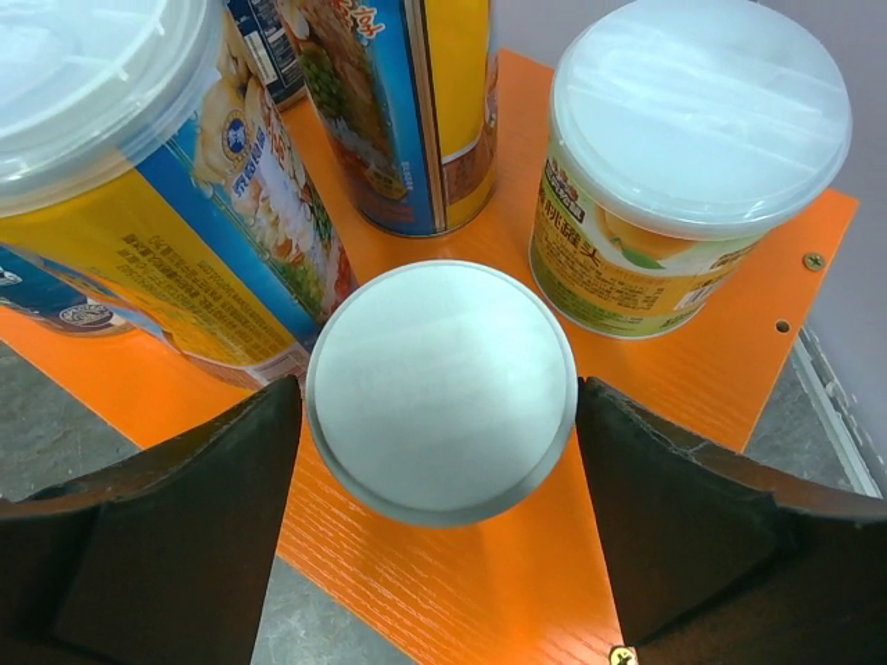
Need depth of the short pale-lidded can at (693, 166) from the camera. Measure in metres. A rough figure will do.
I'd estimate 0.13 metres.
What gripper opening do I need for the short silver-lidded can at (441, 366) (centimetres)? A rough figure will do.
That'd be about 6 centimetres.
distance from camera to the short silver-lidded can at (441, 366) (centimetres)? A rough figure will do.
Depth: 13 centimetres.
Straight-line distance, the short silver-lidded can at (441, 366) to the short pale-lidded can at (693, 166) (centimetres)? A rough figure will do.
Somewhere around 8 centimetres.
